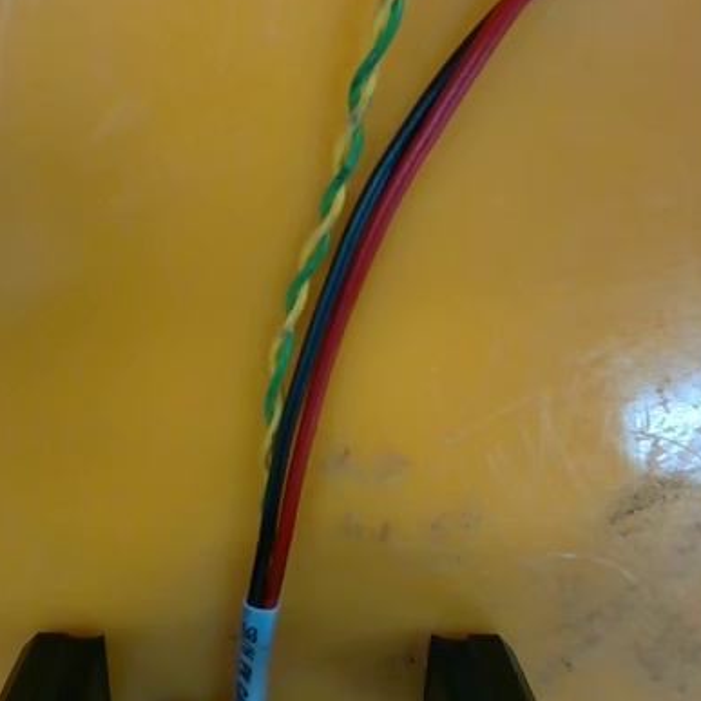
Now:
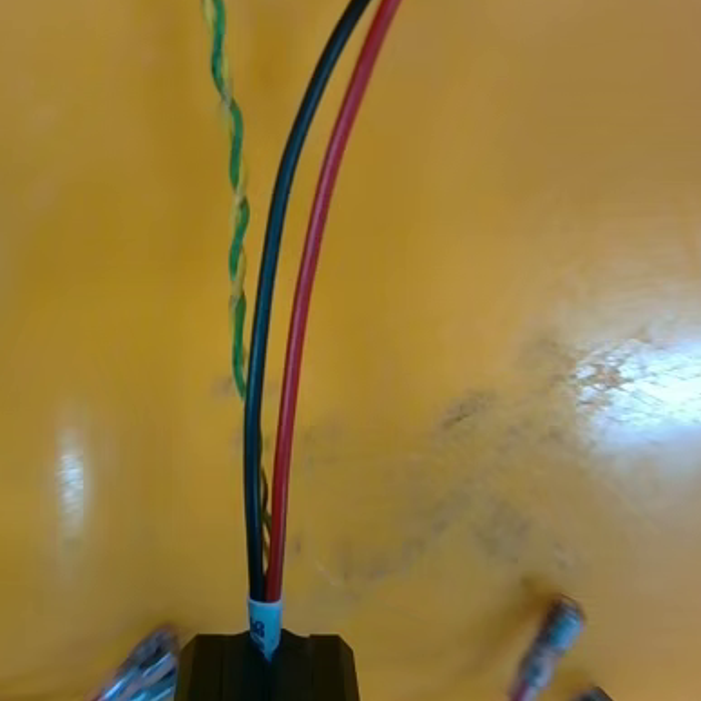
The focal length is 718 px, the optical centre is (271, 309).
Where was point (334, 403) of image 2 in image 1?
[473, 486]
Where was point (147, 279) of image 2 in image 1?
[249, 324]
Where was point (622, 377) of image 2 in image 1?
out of view
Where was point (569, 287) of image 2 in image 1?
out of view
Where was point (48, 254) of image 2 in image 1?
[124, 288]
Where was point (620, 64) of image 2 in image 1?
out of view
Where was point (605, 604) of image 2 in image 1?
out of view
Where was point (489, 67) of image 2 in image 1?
out of view
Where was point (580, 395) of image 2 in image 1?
out of view
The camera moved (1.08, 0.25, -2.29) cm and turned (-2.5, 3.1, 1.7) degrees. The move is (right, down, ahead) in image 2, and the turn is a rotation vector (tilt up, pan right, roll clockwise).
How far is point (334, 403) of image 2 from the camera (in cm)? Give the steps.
Match in image 1: (473, 486)
Lens distortion: small
With the camera's turn undone = (473, 486) rotated by (2.5, -3.1, -1.7) degrees = (435, 446)
Disparity in x = 435 - 334 = 101 px
Pixels from centre = 435 - 271 = 164 px
Depth = (focal length * move right - pixels from centre * move ahead) / disparity = (718 * 1.08 - 164 * (-2.29)) / 101 = (775.44 - (-375.56)) / 101 = 1151 / 101 = 11.4 cm
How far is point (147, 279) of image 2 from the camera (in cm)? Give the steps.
Match in image 1: (249, 324)
Lens distortion: small
With the camera's turn undone = (249, 324) rotated by (2.5, -3.1, -1.7) degrees = (210, 294)
Disparity in x = 210 - 147 = 63 px
Pixels from centre = 210 - 271 = -61 px
Depth = (focal length * move right - pixels from centre * move ahead) / disparity = (718 * 1.08 - (-61) * (-2.29)) / 63 = (775.44 - 139.69) / 63 = 635.75 / 63 = 10.1 cm
